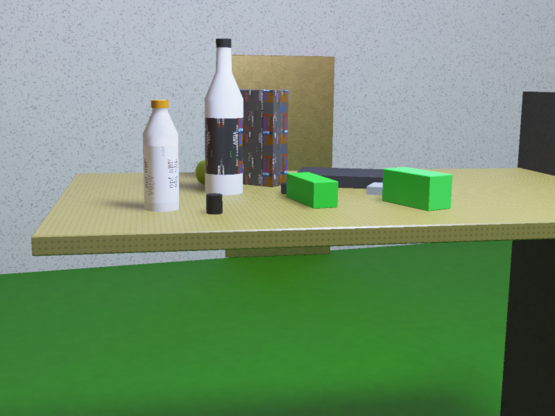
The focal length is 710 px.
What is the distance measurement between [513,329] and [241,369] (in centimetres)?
118.5

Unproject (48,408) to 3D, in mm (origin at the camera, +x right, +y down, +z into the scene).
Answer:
(-786, 690, 2427)

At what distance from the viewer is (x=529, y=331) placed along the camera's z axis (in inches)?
73.27

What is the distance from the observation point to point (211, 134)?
137.2 cm

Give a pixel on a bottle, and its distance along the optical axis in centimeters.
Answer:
[160,160], 118.6 centimeters

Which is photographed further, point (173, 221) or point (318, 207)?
point (318, 207)

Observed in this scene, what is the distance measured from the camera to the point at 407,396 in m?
2.55

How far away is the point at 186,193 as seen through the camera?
140.6 centimetres

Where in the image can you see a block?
(417,188)

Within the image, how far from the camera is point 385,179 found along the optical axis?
4.334 feet

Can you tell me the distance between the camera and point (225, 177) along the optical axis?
1380 mm

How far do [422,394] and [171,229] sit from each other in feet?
5.82

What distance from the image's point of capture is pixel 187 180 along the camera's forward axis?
1.58 m

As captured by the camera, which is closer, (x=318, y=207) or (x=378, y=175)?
(x=318, y=207)

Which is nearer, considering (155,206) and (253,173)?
(155,206)

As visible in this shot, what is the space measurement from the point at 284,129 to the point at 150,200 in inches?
16.36

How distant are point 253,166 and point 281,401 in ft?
4.12

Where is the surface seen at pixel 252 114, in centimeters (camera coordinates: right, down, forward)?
(-5.4, -19.9, 149.4)

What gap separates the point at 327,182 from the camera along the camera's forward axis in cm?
124.5
